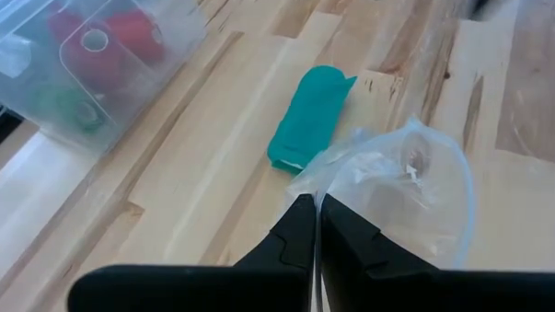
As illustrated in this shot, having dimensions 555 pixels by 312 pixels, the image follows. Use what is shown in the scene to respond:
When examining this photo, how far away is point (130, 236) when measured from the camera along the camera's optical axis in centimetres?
26.4

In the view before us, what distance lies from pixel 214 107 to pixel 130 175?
111 mm

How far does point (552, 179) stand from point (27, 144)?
1.709 feet

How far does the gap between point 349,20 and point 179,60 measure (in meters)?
0.216

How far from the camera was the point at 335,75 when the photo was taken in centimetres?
29.0

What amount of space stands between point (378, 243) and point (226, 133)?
0.834 feet

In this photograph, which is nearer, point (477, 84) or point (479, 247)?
point (479, 247)

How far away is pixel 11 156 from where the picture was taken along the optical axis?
335mm

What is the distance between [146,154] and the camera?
0.308 meters

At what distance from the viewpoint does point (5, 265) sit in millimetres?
267

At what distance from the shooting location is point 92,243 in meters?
0.265

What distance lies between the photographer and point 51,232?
10.91 inches

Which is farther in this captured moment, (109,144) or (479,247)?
(109,144)

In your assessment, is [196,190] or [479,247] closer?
[479,247]

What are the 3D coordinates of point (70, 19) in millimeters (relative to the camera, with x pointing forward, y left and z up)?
(232, 163, 107)

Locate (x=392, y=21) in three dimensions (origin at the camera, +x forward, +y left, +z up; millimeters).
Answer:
(355, -138, 161)

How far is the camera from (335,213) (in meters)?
0.085
